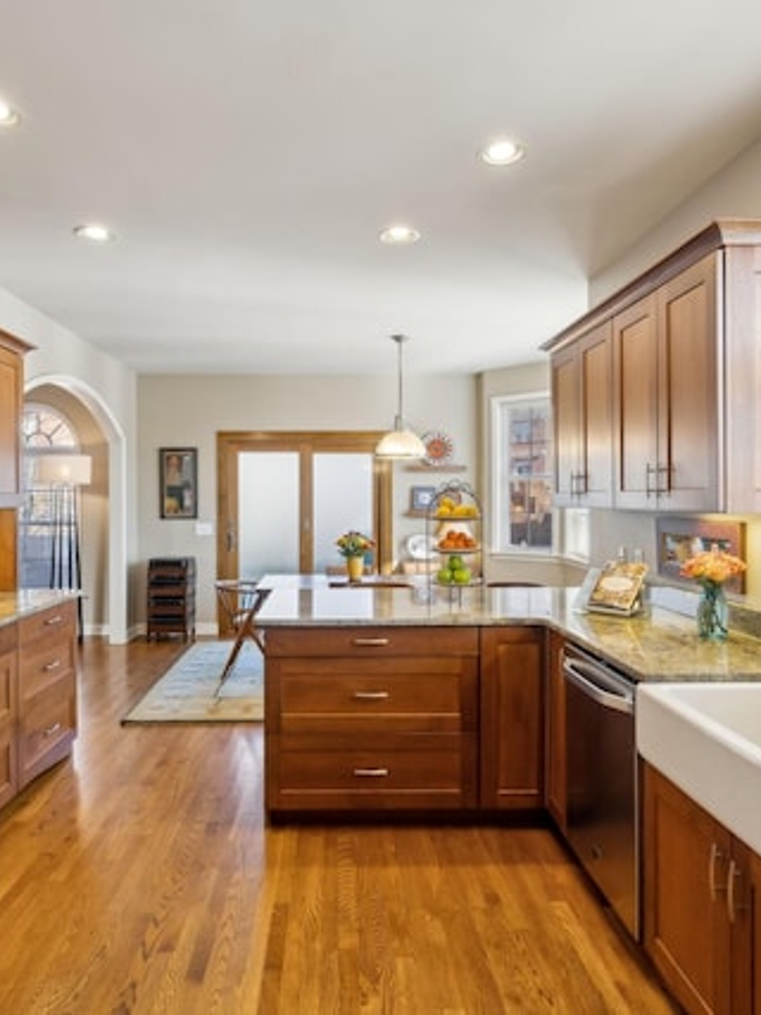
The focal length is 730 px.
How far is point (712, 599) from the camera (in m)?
2.496
